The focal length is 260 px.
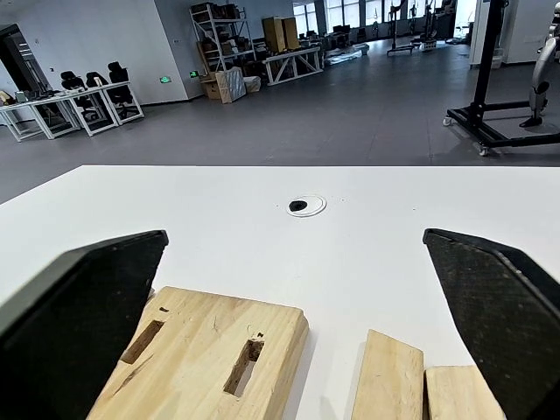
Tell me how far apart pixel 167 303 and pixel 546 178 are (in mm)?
453

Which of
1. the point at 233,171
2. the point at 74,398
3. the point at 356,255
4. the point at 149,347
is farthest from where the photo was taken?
the point at 233,171

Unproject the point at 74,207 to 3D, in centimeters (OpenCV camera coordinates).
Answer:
(-41.5, -2.8, 51.0)

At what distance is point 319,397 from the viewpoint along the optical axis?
6.82 inches

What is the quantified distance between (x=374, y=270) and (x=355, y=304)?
1.73 inches

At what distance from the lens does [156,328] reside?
21.7 centimetres

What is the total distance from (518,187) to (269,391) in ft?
1.183

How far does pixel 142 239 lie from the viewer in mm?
84

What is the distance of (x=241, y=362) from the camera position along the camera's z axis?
18.0 cm

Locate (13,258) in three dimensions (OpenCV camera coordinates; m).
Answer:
(-0.414, 0.054, 0.393)

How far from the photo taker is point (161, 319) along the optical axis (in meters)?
0.216

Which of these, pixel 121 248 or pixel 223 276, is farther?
pixel 223 276

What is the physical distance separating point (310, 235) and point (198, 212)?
19.7cm

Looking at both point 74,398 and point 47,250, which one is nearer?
point 74,398

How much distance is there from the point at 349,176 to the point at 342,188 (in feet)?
0.128

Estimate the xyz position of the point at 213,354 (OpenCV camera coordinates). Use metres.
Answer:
(-0.054, 0.091, 0.183)

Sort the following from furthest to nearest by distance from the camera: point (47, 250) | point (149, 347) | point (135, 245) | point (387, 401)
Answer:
point (47, 250)
point (149, 347)
point (387, 401)
point (135, 245)

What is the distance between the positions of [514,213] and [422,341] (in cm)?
19.9

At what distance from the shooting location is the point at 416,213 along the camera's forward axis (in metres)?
0.316

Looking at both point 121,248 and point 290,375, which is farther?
point 290,375

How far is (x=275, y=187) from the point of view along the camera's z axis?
1.429ft

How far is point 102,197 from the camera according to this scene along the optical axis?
0.528 meters

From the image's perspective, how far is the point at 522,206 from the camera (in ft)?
0.964
